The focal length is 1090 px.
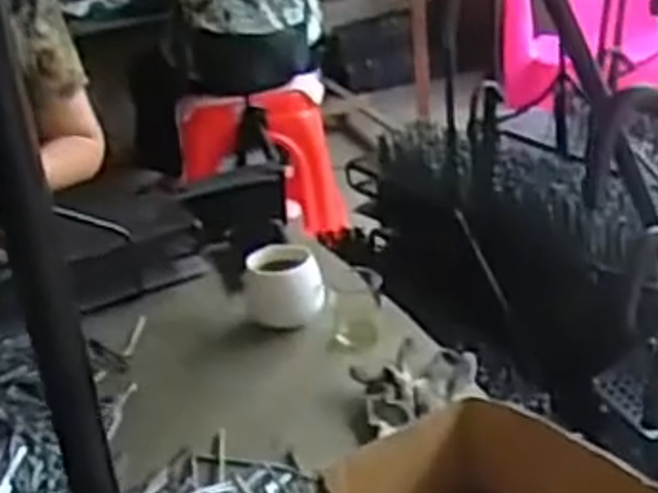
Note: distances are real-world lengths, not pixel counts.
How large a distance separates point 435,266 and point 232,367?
0.453 metres

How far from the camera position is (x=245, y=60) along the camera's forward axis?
2.367 metres

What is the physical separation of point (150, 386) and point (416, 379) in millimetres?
289

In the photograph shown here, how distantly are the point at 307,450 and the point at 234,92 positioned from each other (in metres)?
1.451

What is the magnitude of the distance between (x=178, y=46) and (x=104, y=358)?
4.127 feet

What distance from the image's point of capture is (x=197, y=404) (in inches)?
44.62

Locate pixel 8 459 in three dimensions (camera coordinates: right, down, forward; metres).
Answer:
(-0.313, 0.209, 1.048)

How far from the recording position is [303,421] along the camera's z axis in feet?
3.573

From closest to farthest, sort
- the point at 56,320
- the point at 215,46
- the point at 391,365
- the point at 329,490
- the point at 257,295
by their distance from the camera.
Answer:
the point at 56,320 < the point at 329,490 < the point at 391,365 < the point at 257,295 < the point at 215,46

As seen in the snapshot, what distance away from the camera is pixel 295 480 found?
3.203ft

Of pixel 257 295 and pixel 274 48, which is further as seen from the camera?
pixel 274 48

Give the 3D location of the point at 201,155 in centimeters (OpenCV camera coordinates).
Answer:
(-29.3, -20.9, 250.3)

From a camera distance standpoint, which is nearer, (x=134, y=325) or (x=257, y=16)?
(x=134, y=325)

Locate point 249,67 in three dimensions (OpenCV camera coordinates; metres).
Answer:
(-0.173, -0.389, 2.380)

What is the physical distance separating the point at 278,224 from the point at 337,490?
2.237ft

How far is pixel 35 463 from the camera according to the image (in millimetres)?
1053

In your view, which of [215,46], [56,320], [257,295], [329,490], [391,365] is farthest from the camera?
[215,46]

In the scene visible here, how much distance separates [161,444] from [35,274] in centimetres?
92.6

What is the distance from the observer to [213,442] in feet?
3.536

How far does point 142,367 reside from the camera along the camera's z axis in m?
1.203

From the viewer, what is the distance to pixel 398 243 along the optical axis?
1.600 metres

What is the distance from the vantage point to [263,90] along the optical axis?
2.400 metres

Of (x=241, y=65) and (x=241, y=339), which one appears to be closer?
(x=241, y=339)
